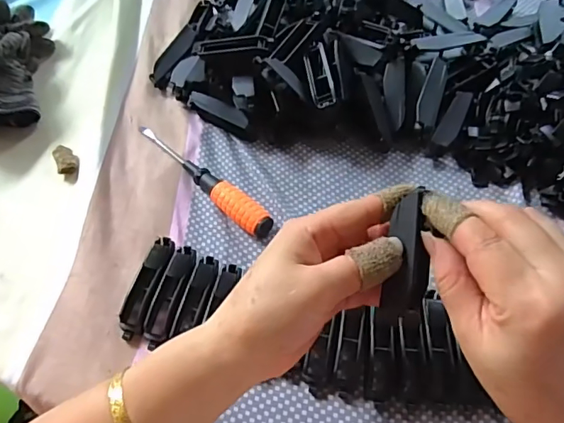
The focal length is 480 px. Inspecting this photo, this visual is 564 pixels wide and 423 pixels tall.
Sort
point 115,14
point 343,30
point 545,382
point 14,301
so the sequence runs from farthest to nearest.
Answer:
point 115,14 > point 343,30 > point 14,301 > point 545,382

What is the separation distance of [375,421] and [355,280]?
115 millimetres

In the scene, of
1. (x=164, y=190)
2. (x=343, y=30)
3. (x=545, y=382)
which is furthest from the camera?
(x=343, y=30)

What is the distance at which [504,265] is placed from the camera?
8.33 inches

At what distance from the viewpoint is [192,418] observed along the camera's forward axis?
0.256 metres

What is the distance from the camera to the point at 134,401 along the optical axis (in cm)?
24.9

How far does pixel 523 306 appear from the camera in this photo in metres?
0.200

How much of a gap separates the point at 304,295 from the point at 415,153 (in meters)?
0.233

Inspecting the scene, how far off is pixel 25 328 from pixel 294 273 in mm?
224

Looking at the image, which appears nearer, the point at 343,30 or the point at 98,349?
the point at 98,349

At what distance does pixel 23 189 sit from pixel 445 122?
364 millimetres

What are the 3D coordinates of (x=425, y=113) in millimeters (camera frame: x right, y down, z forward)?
(123, -84, 416)

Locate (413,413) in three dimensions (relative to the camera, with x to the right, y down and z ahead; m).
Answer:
(0.083, 0.127, 0.306)

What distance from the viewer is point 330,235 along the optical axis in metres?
0.259

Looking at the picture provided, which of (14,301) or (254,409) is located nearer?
(254,409)

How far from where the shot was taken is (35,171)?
0.424m

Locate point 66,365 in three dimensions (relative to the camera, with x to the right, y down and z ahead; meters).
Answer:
(-0.147, 0.105, 0.331)

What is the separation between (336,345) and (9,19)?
18.16 inches

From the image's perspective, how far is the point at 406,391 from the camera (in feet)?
1.021

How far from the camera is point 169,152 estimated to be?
1.392 feet

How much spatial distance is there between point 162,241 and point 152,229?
2.3 centimetres

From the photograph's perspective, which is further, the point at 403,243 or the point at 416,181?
the point at 416,181

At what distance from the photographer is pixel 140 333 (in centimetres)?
33.4
